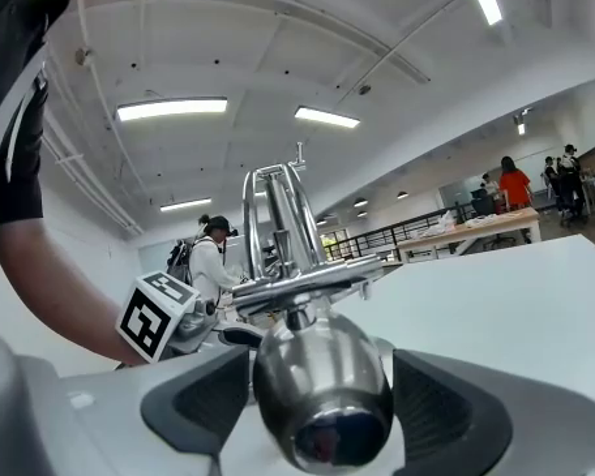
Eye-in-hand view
Query: How far does the point at [470, 101] lie from the point of view of this shot?
Result: About 7.1 feet.
Query: How far does the point at [231, 106] lie from the point of view of this shot?
Result: About 10.0 feet.
Query: How far does the point at [159, 150] lie from the point of view of this shot?
Result: About 11.5 feet.
Query: How far does the point at [226, 170] lie from the point of view of this shot?
Result: About 16.8 feet.
